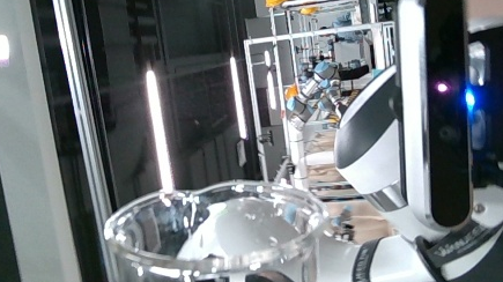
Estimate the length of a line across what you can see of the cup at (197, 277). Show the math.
True size ≈ 4.7 cm
Edge pixels: (118, 277), (316, 277)
Apparent size = 316 - 118 = 198 px
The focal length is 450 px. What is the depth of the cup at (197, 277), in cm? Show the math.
Distance from the camera = focal length × true size / apparent size = 450 × 4.7 / 198 = 10.7 cm
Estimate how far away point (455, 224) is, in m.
0.195
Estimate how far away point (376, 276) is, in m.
0.385
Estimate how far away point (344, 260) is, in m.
0.423
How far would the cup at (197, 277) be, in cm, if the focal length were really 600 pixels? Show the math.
Distance from the camera = focal length × true size / apparent size = 600 × 4.7 / 198 = 14.2 cm
